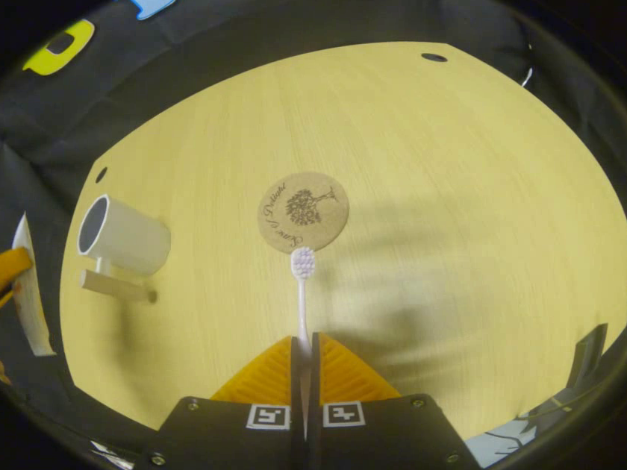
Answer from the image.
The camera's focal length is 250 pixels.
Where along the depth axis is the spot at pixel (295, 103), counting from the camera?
32.6 cm.
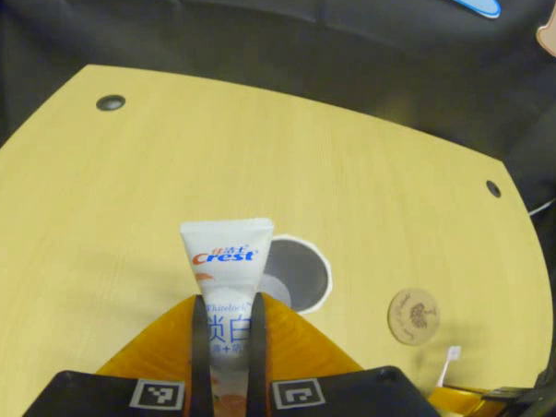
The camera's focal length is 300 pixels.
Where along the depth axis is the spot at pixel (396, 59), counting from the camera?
57.0 cm.
